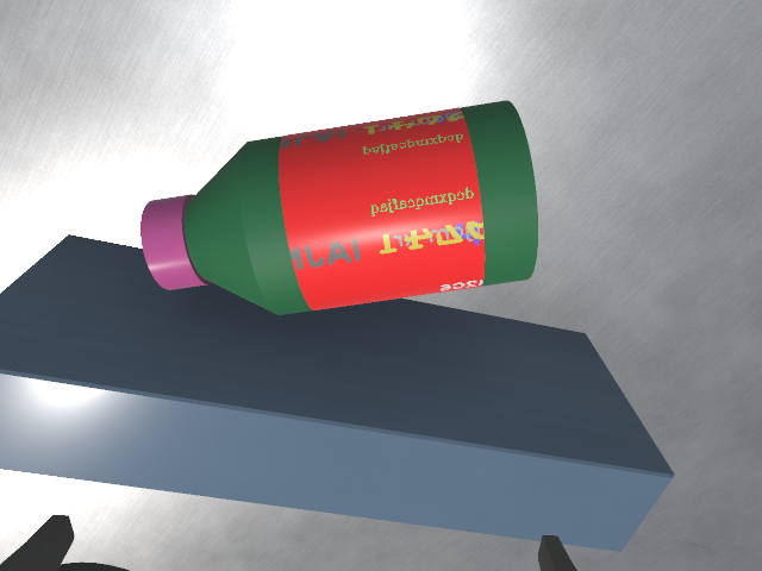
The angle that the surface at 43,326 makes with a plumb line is 0°.
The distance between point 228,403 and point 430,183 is 3 in.
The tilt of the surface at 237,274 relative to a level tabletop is 35°.
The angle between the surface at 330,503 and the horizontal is 0°.
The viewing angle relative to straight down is 29°.
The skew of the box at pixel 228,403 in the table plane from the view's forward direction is 74°.
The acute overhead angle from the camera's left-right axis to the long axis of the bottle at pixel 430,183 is 9°.
